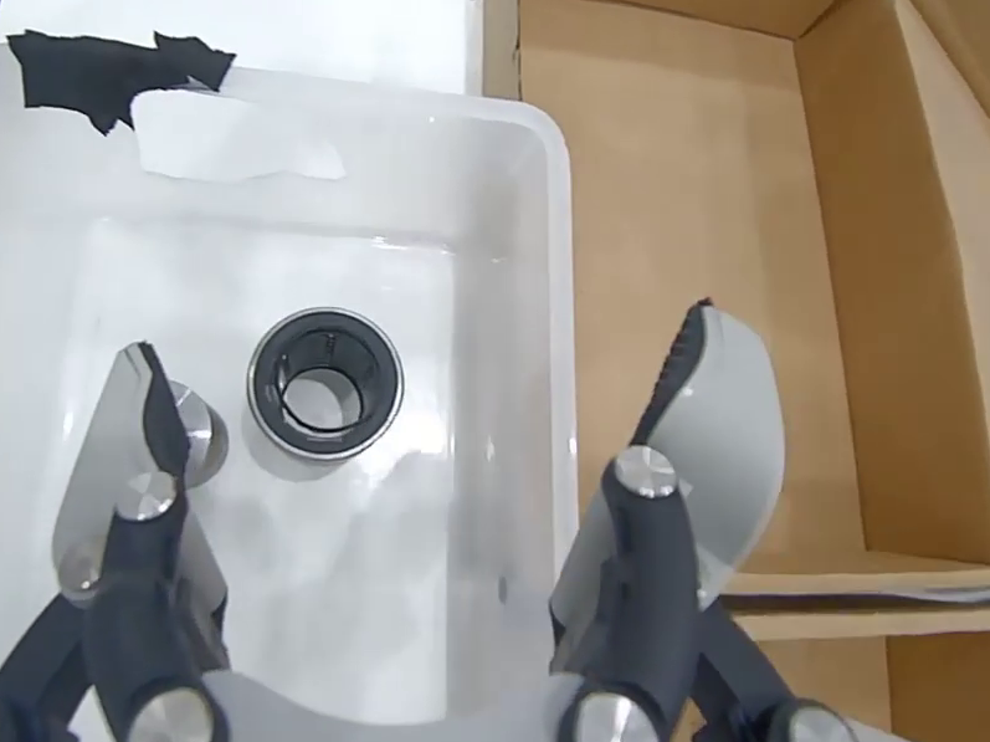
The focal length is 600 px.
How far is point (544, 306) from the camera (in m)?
0.197
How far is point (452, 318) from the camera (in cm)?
28.7
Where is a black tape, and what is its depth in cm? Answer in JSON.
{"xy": [96, 77], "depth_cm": 18.9}
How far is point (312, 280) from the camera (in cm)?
28.0
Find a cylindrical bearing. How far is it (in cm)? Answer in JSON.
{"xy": [338, 354], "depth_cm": 22.0}
